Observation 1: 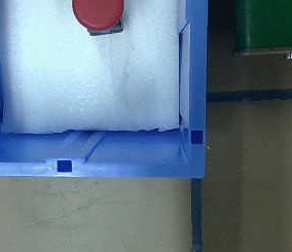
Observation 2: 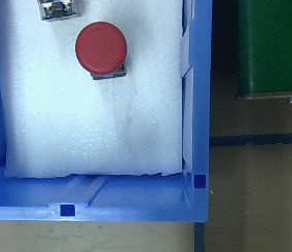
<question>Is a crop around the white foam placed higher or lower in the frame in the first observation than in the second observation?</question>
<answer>higher</answer>
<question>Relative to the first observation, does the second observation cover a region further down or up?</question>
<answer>up</answer>
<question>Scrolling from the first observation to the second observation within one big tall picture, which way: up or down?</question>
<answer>up</answer>
